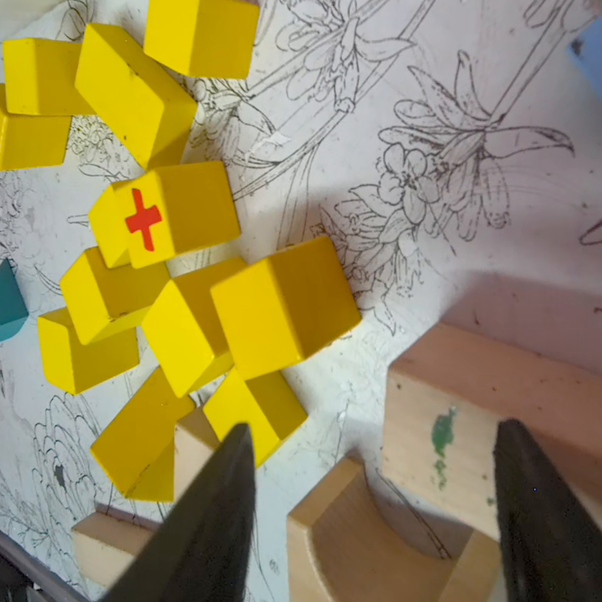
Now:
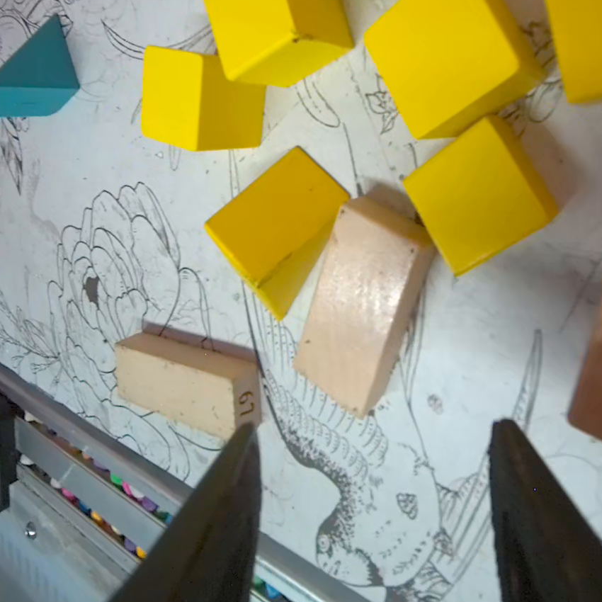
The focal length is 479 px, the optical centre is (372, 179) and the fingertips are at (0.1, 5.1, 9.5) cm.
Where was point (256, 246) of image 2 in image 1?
[124, 463]
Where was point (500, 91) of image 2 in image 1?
[212, 368]
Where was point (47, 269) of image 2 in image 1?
[29, 459]
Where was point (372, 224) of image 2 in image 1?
[194, 439]
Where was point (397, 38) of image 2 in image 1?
[156, 330]
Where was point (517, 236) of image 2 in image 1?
[274, 444]
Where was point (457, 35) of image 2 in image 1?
[181, 334]
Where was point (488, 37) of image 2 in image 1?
[196, 337]
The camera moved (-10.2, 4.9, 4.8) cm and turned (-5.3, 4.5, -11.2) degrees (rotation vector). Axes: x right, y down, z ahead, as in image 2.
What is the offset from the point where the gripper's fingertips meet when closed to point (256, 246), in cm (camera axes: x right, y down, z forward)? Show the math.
Same point in image 1: (124, 463)
Lens distortion: small
Without the rotation = (124, 463) rotated by (5.3, -4.5, 11.2) degrees = (40, 362)
Shift in x = 40 - 256 = -216 px
Pixels from centre = 40 - 372 = -332 px
Depth = (focal length * move right - pixels from centre * move ahead) / shift = (479 * (-10.2) - (-332) * 4.8) / (-216) = (-4885.8 - (-1593.6)) / (-216) = -3292.2 / (-216) = 15.2 cm
Right of the camera = (x - centre x) * depth / focal length = (256 - 372) * 15.2 / 479 = -3.7 cm
Down from the camera = (y - centre y) * depth / focal length = (246 - 179) * 15.2 / 479 = 2.1 cm
From the fingertips = (right, down, depth) - fingertips = (-3.7, 2.1, 15.2) - (0.1, 5.1, 9.5) = (-3.8, -3.0, 5.7) cm
Between the fingers? no
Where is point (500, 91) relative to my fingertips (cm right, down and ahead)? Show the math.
Same point in image 1: (212, 368)
Lens distortion: small
Without the rotation = (212, 368) rotated by (5.3, -4.5, 11.2) degrees = (145, 286)
Shift in x = 145 - 500 = -355 px
Pixels from centre = 145 - 372 = -227 px
Depth = (focal length * move right - pixels from centre * move ahead) / shift = (479 * (-10.2) - (-227) * 4.8) / (-355) = (-4885.8 - (-1089.6)) / (-355) = -3796.2 / (-355) = 10.7 cm
Right of the camera: about 2.8 cm
Down from the camera: about -1.8 cm
From the fingertips = (right, down, depth) - fingertips = (2.8, -1.8, 10.7) - (0.1, 5.1, 9.5) = (2.7, -6.9, 1.2) cm
Between the fingers? no
